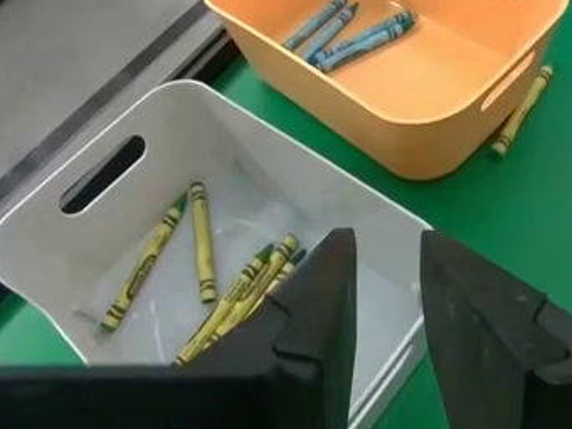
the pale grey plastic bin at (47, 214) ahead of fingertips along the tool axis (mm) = 161
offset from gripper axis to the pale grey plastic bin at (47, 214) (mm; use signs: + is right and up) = [-164, -70]
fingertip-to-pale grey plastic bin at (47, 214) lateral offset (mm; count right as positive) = -164
